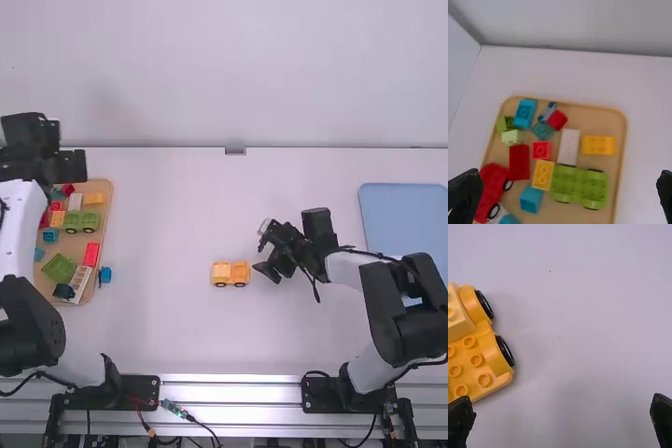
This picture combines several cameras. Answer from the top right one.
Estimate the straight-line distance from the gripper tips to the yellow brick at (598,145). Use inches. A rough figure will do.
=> 9 in
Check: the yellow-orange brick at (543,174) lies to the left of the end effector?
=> yes
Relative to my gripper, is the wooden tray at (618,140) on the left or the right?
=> right
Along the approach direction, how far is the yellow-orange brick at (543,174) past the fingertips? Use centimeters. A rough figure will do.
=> 17 cm
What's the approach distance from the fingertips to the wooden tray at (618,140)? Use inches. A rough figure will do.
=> 8 in
